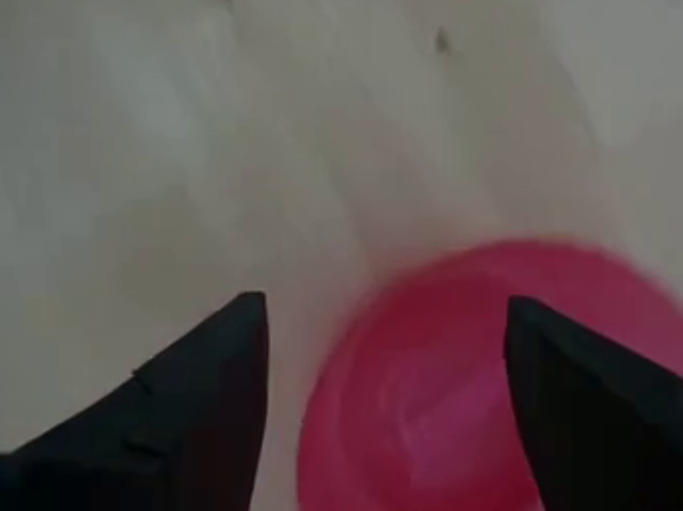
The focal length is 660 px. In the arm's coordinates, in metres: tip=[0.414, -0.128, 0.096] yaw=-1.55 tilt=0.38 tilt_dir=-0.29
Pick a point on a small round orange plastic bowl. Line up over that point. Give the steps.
Small round orange plastic bowl: at (419, 497)
Where the gripper would land: (314, 266)
Gap right in the image ~ 0.034 m
Gap up in the image ~ -0.076 m
Image right, in the arm's axes = (cos(yaw), sin(yaw)) = (cos(-1.55), sin(-1.55)) = (0.021, -1.000)
Image up, in the arm's axes = (-sin(yaw), cos(yaw)) = (1.000, 0.021)
Move = gap right * image right + gap up * image up = 0.034 * (0.021, -1.000) + (-0.076) * (1.000, 0.021) = (-0.075, -0.036) m
Goal = tip + move = (0.414, -0.128) + (-0.075, -0.036) = (0.339, -0.164) m
Distance to move = sqrt((-0.075)**2 + (-0.036)**2) = 0.083 m
Lined up already (within 0.02 m)? 0.083 >= 0.02, so no
